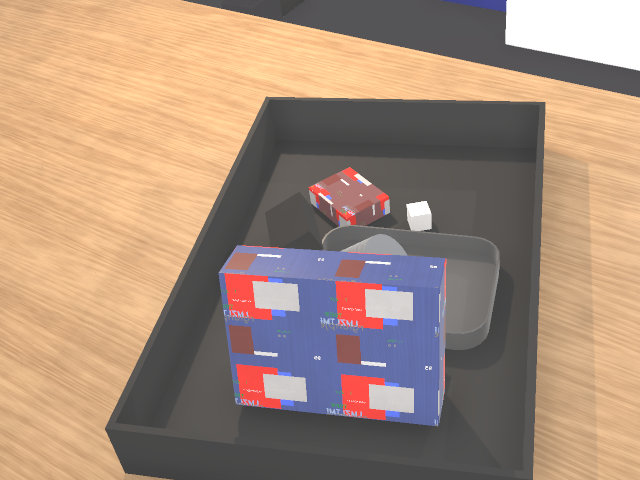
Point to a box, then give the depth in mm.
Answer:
(349,199), 1109 mm

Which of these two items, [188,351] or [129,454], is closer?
[129,454]

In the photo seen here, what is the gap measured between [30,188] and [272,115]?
0.380 metres

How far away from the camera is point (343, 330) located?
815 millimetres

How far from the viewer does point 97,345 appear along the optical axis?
1.003m

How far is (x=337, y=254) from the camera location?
0.836 meters

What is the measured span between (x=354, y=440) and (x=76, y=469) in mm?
289

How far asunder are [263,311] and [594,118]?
26.28 inches

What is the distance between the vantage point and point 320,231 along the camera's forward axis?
3.647 feet

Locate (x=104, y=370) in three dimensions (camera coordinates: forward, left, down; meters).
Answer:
(0.971, 0.248, 0.150)

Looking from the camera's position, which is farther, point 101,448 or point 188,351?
point 188,351

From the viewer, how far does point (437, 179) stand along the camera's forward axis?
1.168 meters

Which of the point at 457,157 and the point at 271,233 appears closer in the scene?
the point at 271,233

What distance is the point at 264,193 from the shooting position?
1188 millimetres

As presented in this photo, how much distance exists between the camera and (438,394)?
0.824 metres

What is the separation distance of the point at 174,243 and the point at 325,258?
36.2 cm

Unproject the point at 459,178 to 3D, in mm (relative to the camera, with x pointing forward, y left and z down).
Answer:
(1164, -192, -85)

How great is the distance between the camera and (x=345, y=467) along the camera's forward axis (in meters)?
0.768

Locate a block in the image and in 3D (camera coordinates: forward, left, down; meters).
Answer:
(293, 225), at (1.047, 0.033, -0.018)
